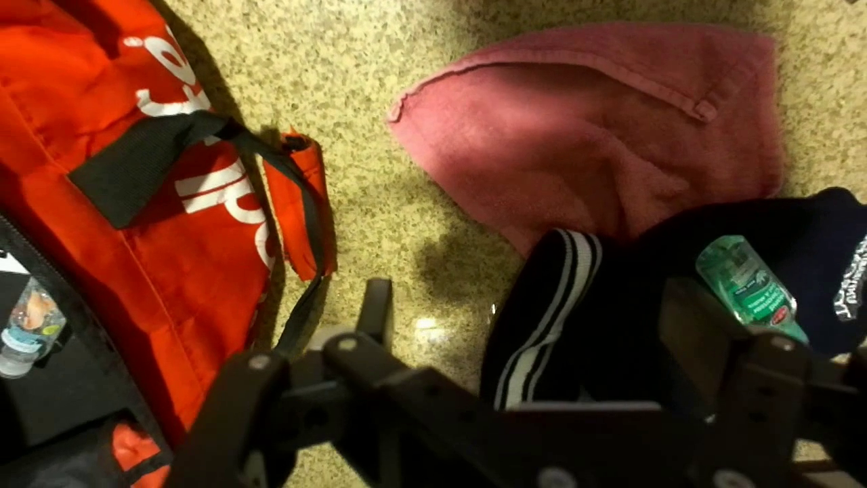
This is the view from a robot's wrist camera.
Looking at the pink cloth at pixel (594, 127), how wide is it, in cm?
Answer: About 15.0 centimeters across.
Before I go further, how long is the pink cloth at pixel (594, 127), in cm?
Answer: Best guess, 25.1 centimeters.
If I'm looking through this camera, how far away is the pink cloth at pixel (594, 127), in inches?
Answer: The depth is 13.4 inches.
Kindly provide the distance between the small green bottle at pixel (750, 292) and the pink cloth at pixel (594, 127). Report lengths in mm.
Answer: About 161 millimeters, straight-line.
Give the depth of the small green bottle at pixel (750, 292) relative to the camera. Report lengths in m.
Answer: 0.350 meters, roughly.
